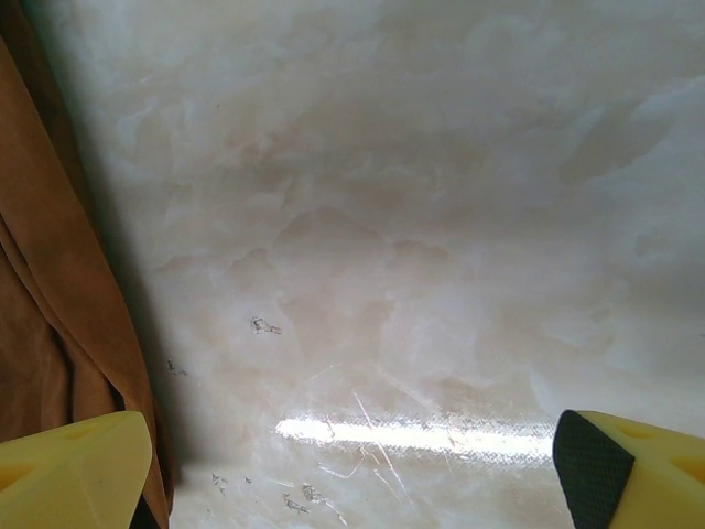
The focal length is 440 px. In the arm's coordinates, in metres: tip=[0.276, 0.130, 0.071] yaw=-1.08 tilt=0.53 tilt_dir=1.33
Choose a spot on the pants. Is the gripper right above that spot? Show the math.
Pants: pixel (45, 287)
Where the gripper would land: (425, 353)
Error right in the picture ≈ -0.154 m
Error up in the picture ≈ 0.019 m
Picture right, in the arm's axes = (cos(yaw), sin(yaw)) = (cos(-1.08), sin(-1.08)) = (0.471, -0.882)
Picture up, in the arm's axes = (-sin(yaw), cos(yaw)) = (0.882, 0.471)
Move = error right × picture right + error up × picture up = -0.154 × (0.471, -0.882) + 0.019 × (0.882, 0.471) = (-0.056, 0.145) m
New position = tip + move = (0.276, 0.130) + (-0.056, 0.145) = (0.220, 0.275) m
Length of the move = √((-0.056)² + 0.145²) = 0.155 m
Lined up (within 0.02 m)? 0.155 ≥ 0.02, so no
